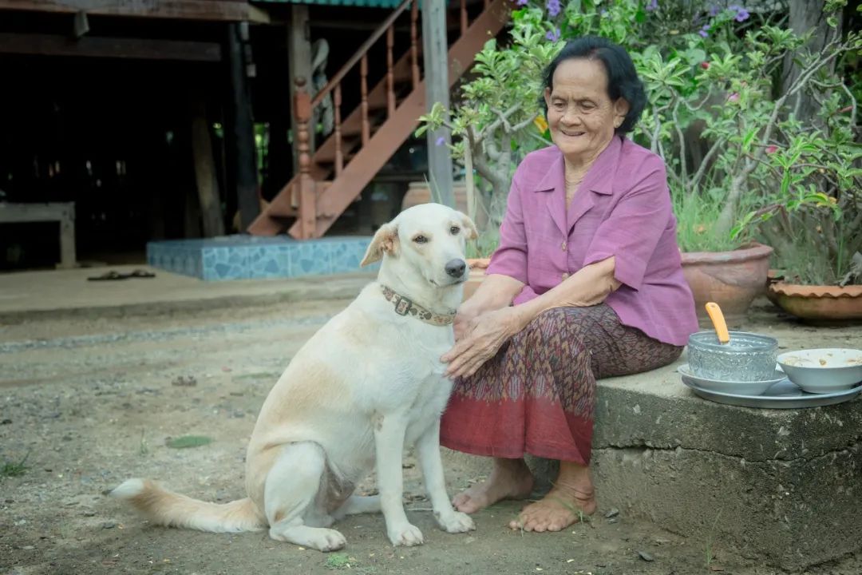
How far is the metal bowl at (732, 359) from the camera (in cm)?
293.2
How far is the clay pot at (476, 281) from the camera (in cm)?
514.5
